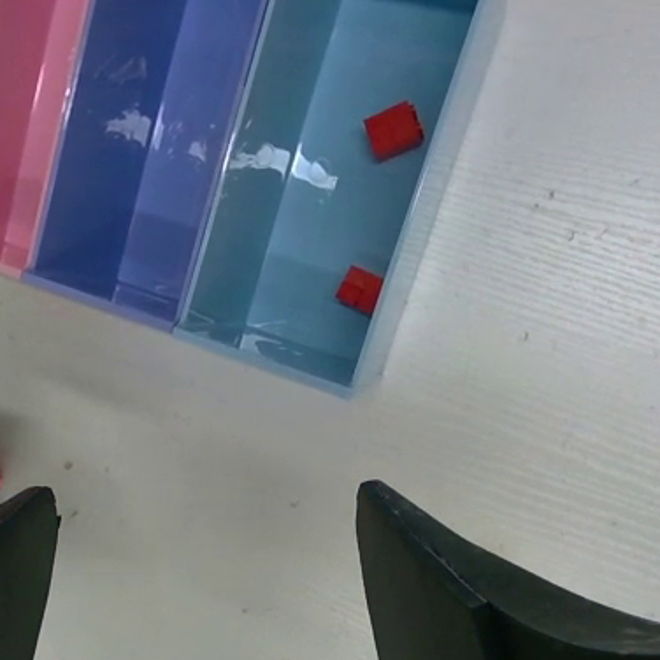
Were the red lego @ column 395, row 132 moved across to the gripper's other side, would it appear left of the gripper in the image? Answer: yes
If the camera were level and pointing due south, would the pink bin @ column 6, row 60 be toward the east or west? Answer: east
